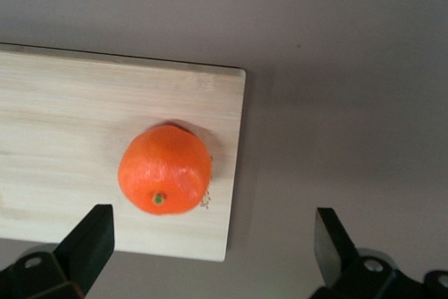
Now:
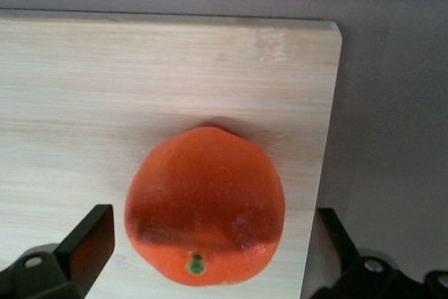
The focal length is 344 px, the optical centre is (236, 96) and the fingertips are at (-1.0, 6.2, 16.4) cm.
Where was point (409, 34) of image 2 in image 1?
[286, 78]
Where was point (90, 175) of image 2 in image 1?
[92, 152]
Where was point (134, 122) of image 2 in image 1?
[124, 120]
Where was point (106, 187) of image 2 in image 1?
[102, 160]
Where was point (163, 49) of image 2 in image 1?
[144, 79]
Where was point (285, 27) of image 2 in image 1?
[213, 73]
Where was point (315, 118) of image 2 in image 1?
[232, 123]
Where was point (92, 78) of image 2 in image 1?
[100, 93]
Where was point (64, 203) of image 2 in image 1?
[72, 169]
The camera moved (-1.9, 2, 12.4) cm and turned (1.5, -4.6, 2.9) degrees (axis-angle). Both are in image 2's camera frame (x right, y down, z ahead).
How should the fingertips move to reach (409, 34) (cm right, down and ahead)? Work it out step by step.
In image 1: (286, 78)
Lens distortion: small
Without the rotation = (286, 78) rotated by (-1.5, 4.6, -2.9) degrees = (314, 84)
Shift in x = 314 - 409 = -95 px
Pixels from centre = 314 - 236 = 78 px
Depth = (focal length * move right - pixels from centre * move ahead) / shift = (344 * (-1.9) - 78 * 12.4) / (-95) = (-653.6 - 967.2) / (-95) = -1620.8 / (-95) = 17.1 cm
Right of the camera = (x - centre x) * depth / focal length = (409 - 236) * 17.1 / 344 = 8.6 cm
Down from the camera = (y - centre y) * depth / focal length = (34 - 96) * 17.1 / 344 = -3.1 cm
From the fingertips = (right, down, depth) - fingertips = (8.6, -3.1, 17.1) - (-1.0, 6.2, 16.4) = (9.6, -9.3, 0.7) cm
Between the fingers? no
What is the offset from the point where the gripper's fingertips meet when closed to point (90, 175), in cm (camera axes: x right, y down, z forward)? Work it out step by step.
In image 1: (92, 152)
Lens distortion: small
Without the rotation = (92, 152) rotated by (-1.5, 4.6, -2.9) degrees = (126, 166)
Shift in x = 126 - 90 = 36 px
Pixels from centre = 126 - 236 = -110 px
Depth = (focal length * move right - pixels from centre * move ahead) / shift = (344 * (-1.9) - (-110) * 12.4) / 36 = (-653.6 - (-1364)) / 36 = 710.4 / 36 = 19.7 cm
Right of the camera = (x - centre x) * depth / focal length = (90 - 236) * 19.7 / 344 = -8.4 cm
Down from the camera = (y - centre y) * depth / focal length = (175 - 96) * 19.7 / 344 = 4.5 cm
From the fingertips = (right, down, depth) - fingertips = (-8.4, 4.5, 19.7) - (-1.0, 6.2, 16.4) = (-7.4, -1.7, 3.3) cm
Between the fingers? no
